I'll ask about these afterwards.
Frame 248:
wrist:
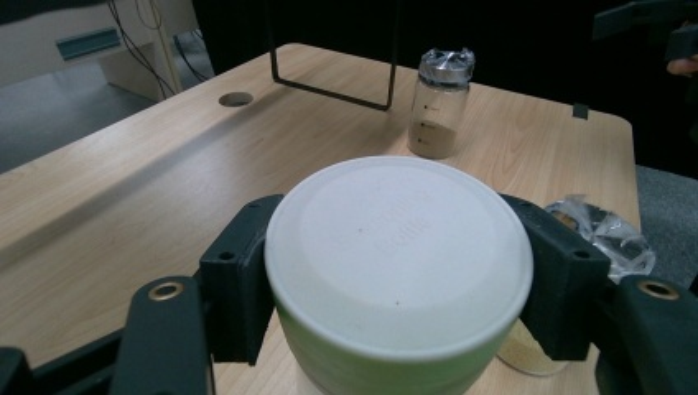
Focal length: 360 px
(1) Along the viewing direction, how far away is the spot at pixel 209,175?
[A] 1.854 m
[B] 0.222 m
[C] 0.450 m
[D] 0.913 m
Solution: [C]
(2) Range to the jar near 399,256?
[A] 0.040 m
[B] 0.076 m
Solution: [B]
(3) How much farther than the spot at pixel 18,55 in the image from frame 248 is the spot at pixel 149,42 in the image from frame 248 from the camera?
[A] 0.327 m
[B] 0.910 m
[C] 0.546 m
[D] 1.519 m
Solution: [A]
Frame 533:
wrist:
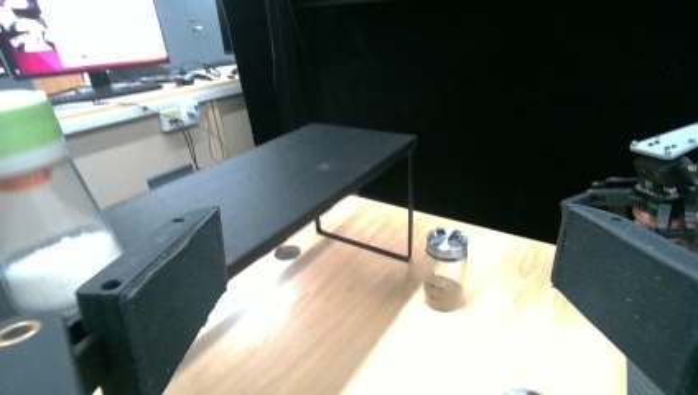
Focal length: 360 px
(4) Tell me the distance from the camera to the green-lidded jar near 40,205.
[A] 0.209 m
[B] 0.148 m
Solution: [A]
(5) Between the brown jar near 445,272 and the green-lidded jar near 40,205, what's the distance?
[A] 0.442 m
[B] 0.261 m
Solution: [A]
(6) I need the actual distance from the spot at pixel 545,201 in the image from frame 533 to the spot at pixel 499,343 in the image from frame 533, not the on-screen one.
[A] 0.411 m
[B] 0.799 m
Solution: [B]
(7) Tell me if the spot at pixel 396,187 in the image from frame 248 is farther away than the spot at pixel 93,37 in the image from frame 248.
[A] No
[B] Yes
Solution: [A]
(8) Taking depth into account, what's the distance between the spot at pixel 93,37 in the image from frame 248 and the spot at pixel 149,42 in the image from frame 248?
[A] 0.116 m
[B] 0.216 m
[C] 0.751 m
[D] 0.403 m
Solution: [B]
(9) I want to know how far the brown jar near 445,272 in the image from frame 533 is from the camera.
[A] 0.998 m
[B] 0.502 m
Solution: [B]
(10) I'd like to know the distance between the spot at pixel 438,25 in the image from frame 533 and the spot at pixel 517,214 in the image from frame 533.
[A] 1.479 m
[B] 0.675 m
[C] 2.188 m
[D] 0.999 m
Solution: [B]
